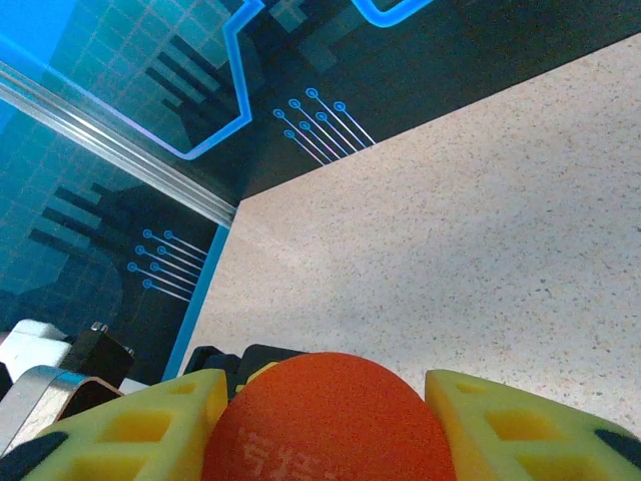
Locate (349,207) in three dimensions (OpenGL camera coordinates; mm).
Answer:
(40, 53, -575)

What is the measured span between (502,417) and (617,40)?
47.8 cm

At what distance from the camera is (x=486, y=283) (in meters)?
0.371

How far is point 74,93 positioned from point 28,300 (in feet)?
1.160

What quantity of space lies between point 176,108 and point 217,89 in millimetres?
102

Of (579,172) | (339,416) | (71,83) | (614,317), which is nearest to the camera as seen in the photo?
(339,416)

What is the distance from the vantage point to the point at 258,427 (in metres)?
0.077

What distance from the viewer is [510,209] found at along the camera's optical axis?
388 mm

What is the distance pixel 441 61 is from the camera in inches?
18.00

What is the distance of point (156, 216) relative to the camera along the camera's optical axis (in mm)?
803

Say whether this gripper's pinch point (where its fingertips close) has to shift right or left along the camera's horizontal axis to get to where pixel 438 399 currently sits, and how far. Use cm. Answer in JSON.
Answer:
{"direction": "right", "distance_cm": 2.3}

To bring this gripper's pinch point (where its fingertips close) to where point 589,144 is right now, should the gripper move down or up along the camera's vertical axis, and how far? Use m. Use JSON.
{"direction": "up", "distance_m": 0.128}

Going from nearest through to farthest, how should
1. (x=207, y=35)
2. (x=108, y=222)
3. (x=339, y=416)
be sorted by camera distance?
1. (x=339, y=416)
2. (x=207, y=35)
3. (x=108, y=222)

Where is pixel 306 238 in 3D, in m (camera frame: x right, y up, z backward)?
(-0.023, 0.009, -0.612)

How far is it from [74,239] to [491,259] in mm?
678

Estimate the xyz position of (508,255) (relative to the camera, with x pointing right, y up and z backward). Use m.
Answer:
(0.175, -0.010, -0.367)

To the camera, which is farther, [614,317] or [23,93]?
[23,93]

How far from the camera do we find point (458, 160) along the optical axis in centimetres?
46.8

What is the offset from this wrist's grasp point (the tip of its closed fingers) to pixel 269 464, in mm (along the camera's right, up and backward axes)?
(-11, -7, 20)

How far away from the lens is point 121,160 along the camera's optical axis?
75.6cm

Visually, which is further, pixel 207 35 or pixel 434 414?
pixel 207 35

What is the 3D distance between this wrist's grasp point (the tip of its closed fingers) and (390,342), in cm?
33.7

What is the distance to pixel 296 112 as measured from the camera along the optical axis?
23.11 inches

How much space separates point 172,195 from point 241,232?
0.182m

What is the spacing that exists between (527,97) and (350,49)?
0.698ft

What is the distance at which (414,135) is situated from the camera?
547 millimetres
